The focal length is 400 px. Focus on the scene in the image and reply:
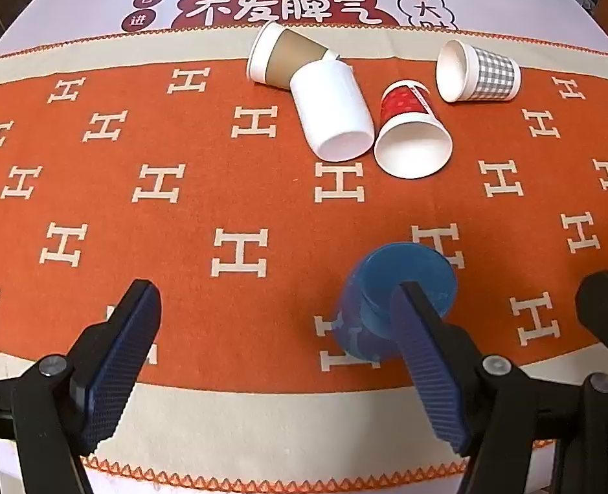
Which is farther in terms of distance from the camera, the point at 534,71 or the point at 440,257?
the point at 534,71

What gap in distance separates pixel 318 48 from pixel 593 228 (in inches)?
14.40

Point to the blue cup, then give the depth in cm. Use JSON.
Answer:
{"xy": [379, 307], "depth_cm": 22.1}

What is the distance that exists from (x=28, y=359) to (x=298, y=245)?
27.1cm

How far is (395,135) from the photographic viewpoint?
34.3 cm

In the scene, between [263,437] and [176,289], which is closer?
[263,437]

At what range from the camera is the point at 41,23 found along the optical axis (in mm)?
506

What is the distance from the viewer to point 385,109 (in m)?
0.358

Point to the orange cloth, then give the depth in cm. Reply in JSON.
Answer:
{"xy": [158, 222], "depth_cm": 35.2}

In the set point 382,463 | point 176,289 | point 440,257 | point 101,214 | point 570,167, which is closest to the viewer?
point 440,257

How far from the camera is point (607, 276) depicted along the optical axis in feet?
0.315

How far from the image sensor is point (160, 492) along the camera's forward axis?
0.831 ft

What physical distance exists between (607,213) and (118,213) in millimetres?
532

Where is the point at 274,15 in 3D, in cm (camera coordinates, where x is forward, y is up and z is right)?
(49.8, 32.9, -3.9)

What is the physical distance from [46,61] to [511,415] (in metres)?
0.652

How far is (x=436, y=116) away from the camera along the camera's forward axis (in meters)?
0.337

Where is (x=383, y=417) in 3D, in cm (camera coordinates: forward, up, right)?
(28.7, -13.5, 6.2)

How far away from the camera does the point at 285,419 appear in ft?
0.939

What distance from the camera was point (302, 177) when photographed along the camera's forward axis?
1.240ft
